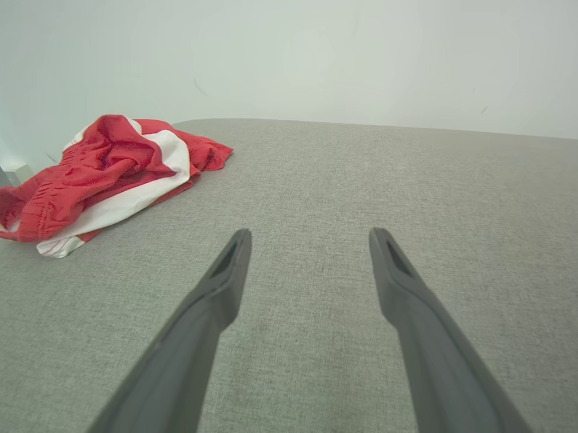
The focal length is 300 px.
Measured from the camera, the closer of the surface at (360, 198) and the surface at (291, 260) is the surface at (291, 260).
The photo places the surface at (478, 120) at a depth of 563 millimeters.
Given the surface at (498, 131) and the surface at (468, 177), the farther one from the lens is the surface at (498, 131).
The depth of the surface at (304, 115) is 616 millimeters.
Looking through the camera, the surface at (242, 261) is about 95 millimeters away.
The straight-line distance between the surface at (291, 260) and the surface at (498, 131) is 581 millimeters.
